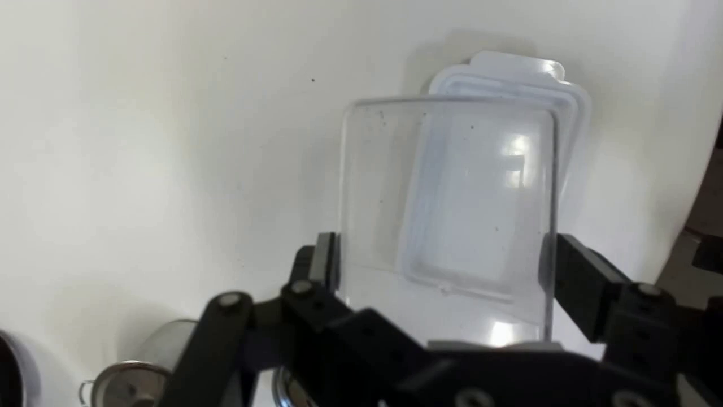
how far away is the point at x=591, y=105 from the point at x=491, y=354
I need it in centimetres. Answer: Approximately 23.9 cm
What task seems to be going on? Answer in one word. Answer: Grasping
How far away from the viewer does the container at x=445, y=170 sit (centimetres)? Answer: Approximately 23.6 cm
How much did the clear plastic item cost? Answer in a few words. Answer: Can't tell from the photo.
Give an estimate of the distance between the point at x=526, y=360 and the container at x=445, y=170. I need it in centimetres. Answer: Approximately 15.3 cm
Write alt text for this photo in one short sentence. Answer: A black robotic gripper holds a clear plastic container above a white table.
